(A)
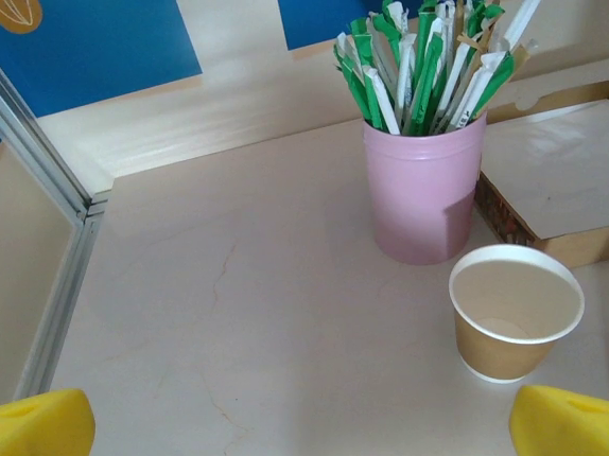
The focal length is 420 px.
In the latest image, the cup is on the right.
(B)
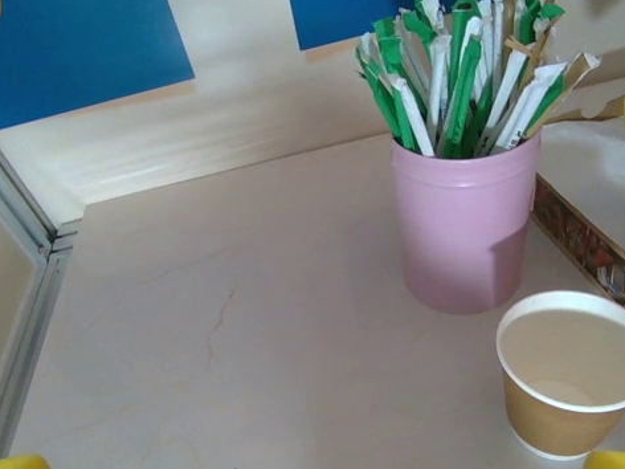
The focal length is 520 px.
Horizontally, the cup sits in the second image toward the right.
